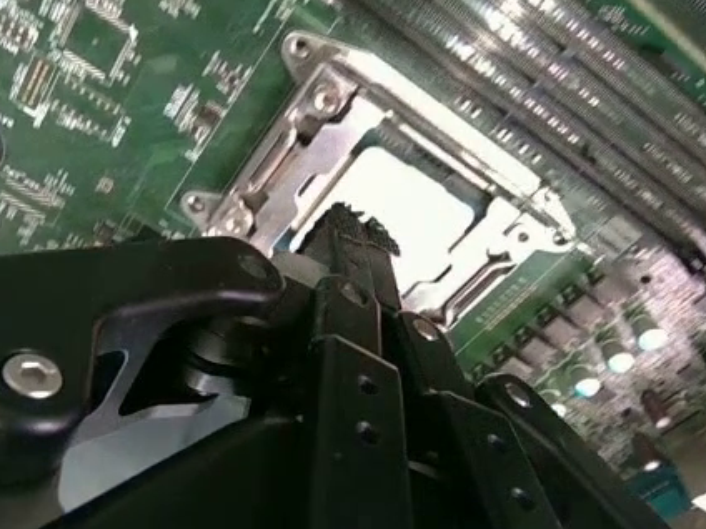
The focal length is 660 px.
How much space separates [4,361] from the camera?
67 millimetres

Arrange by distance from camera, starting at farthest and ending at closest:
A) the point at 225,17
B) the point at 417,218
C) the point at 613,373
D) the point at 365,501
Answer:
the point at 613,373 → the point at 417,218 → the point at 225,17 → the point at 365,501

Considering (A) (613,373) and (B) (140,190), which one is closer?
(B) (140,190)

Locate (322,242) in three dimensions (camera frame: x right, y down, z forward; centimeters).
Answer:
(-0.7, -0.5, 14.9)

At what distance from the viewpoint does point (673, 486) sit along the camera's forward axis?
0.248 m

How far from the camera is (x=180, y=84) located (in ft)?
0.582

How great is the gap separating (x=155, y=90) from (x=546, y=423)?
0.131m

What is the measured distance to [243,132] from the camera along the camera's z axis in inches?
7.27

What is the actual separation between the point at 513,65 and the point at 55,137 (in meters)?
0.128

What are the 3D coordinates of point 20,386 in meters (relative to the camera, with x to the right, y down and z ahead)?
(-0.034, 0.013, 0.065)

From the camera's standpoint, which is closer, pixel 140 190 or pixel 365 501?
pixel 365 501

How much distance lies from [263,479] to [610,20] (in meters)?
0.136

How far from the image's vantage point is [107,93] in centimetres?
17.9

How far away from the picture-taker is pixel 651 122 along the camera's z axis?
0.180 metres

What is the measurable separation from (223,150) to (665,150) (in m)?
0.121

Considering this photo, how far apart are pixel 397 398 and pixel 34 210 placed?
0.154 metres

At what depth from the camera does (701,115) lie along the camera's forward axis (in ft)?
0.583

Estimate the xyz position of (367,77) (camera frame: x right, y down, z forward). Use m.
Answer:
(0.003, -0.048, 0.174)

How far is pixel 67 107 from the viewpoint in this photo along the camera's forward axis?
18.1 cm

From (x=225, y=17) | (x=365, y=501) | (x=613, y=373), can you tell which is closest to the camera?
(x=365, y=501)

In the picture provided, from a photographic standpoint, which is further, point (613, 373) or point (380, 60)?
point (613, 373)

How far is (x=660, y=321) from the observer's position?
218mm
